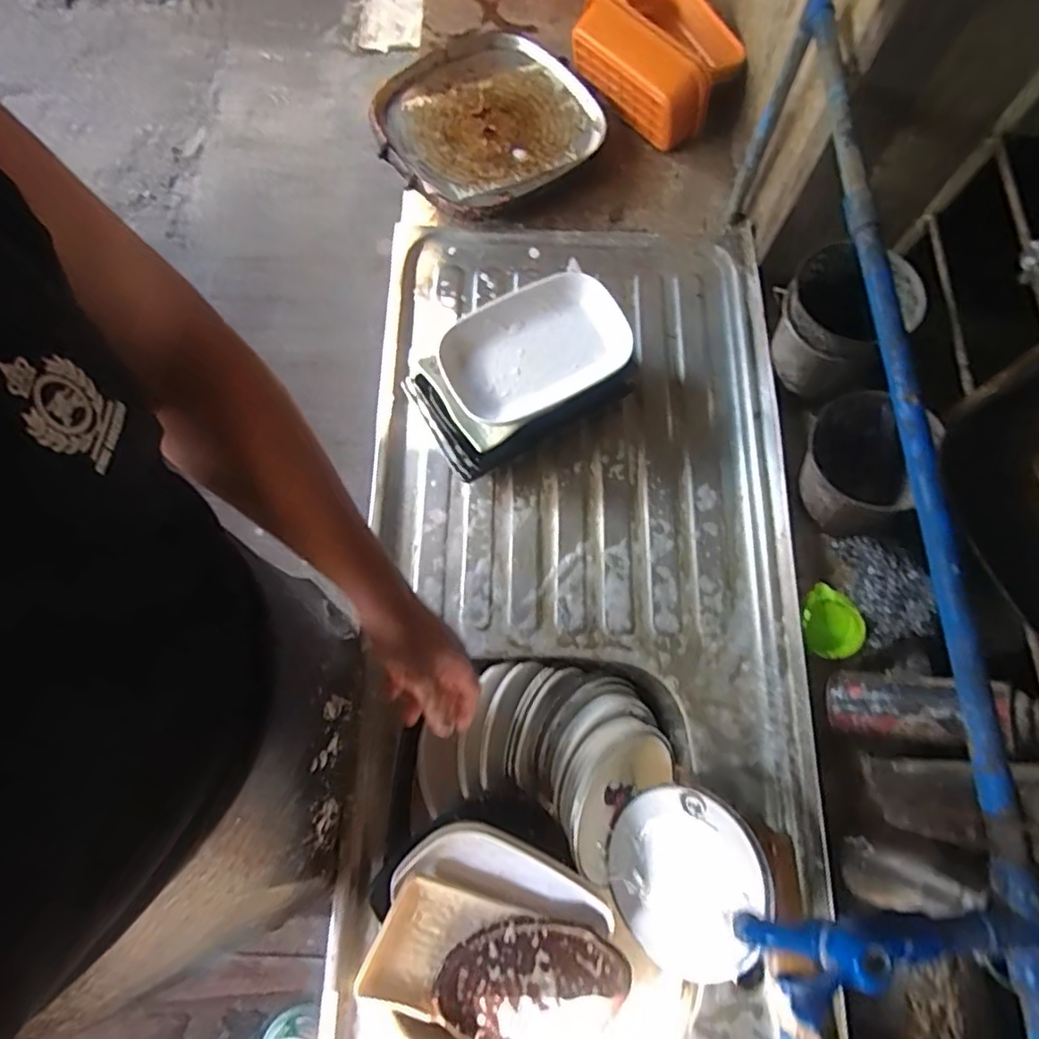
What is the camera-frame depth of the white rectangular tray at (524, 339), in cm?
76.9
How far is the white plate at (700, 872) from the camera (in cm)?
64.9
